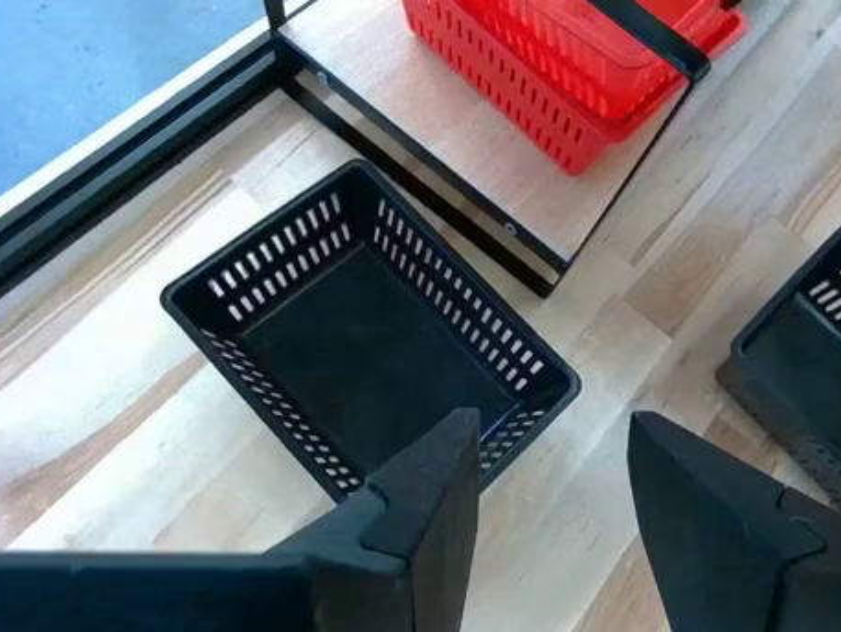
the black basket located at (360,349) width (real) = 6.2 inches.
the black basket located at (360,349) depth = 12.4 inches.
